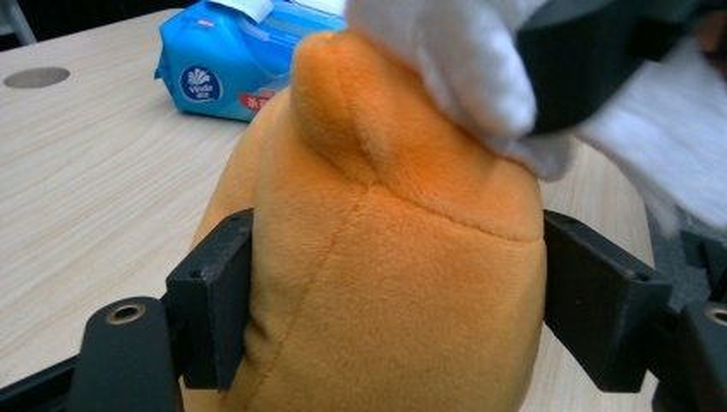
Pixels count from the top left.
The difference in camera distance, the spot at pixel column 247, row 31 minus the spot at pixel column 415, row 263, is 21.3 centimetres.
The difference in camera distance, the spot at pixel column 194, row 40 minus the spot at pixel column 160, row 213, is 4.7 centimetres.
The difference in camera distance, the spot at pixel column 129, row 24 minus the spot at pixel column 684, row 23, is 41.0 centimetres.
